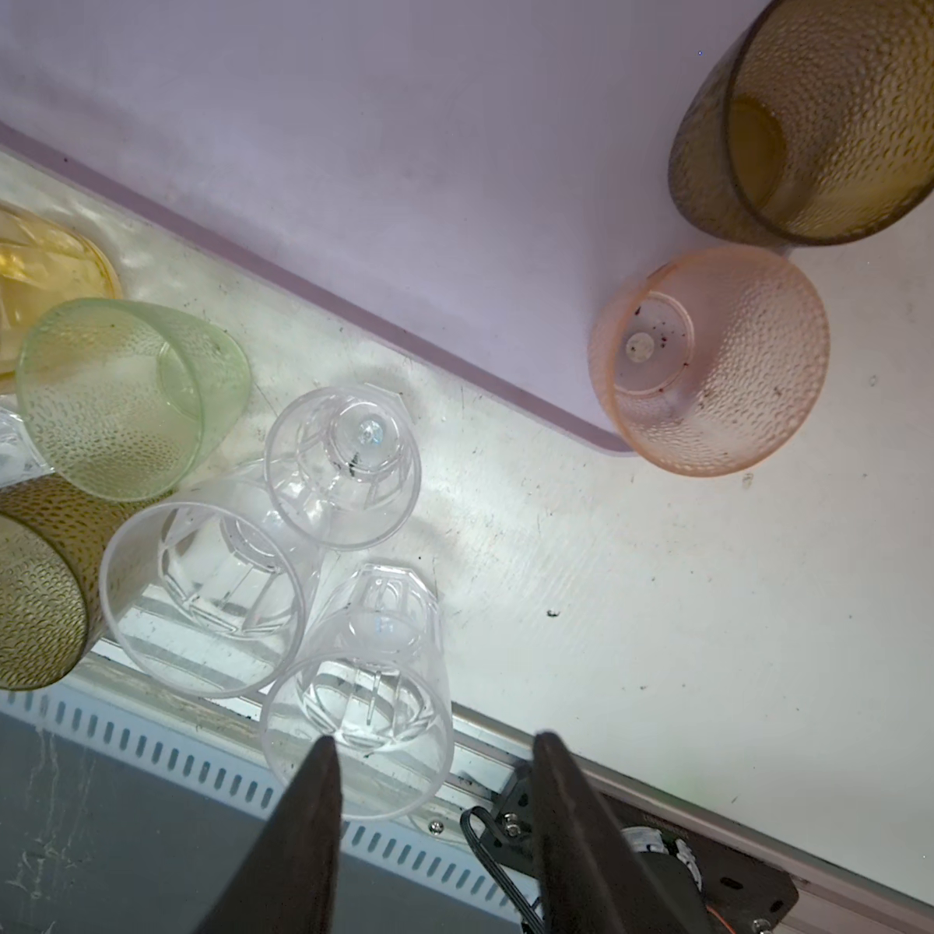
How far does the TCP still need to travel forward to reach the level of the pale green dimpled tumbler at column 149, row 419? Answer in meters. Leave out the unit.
0.125
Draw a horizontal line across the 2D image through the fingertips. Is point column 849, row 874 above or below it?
below
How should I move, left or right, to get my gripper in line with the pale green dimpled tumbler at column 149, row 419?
left
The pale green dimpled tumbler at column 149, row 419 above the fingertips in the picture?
yes
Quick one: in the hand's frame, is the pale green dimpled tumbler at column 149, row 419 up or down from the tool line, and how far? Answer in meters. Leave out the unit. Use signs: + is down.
-0.012
